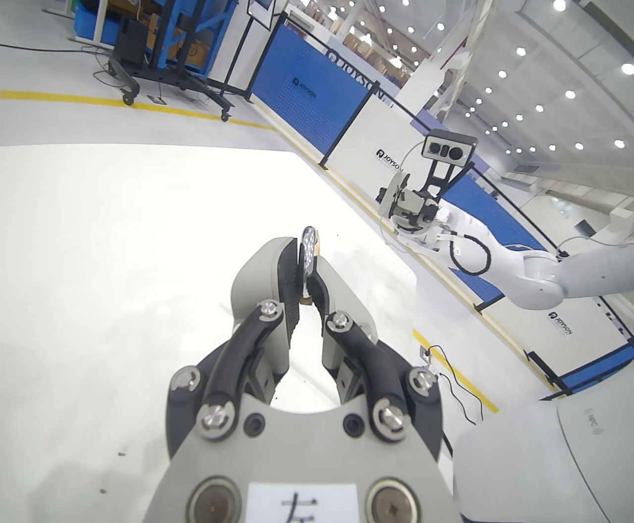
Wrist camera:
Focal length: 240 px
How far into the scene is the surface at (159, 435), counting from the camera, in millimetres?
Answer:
177 mm.
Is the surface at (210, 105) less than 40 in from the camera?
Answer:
No.
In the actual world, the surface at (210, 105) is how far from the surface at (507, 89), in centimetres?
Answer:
623.7 cm.
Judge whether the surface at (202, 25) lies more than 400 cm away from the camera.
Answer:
No.
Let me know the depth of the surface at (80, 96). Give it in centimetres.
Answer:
132.7 cm.
